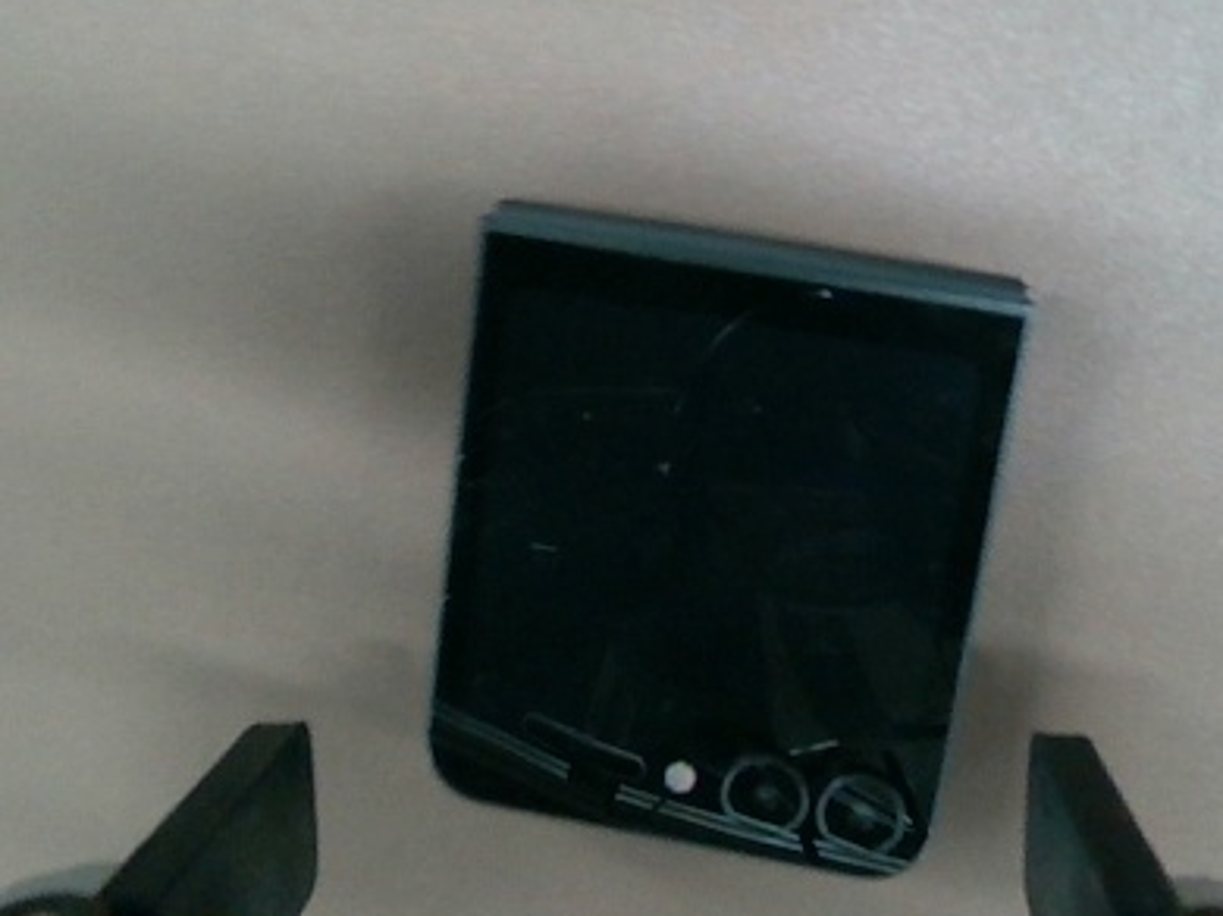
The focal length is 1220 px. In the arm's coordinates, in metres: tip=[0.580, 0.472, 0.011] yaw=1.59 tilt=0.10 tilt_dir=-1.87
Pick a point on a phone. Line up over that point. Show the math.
Phone: at (719, 550)
Where the gripper would land: (682, 751)
Gap right in the picture ≈ 0.006 m
Gap up in the picture ≈ 0.029 m
Picture right, in the arm's axes = (cos(yaw), sin(yaw)) = (cos(1.59), sin(1.59)) = (-0.019, 1.000)
Picture up, in the arm's axes = (-sin(yaw), cos(yaw)) = (-1.000, -0.019)
Move = gap right * picture right + gap up * picture up = 0.006 * (-0.019, 1.000) + 0.029 * (-1.000, -0.019) = (-0.029, 0.005) m
Target = tip + move = (0.580, 0.472) + (-0.029, 0.005) = (0.551, 0.477) m
Length of the move = sqrt((-0.029)^2 + 0.005^2) = 0.029 m
Already lined up (within 0.02 m)? 0.029 >= 0.02, so no
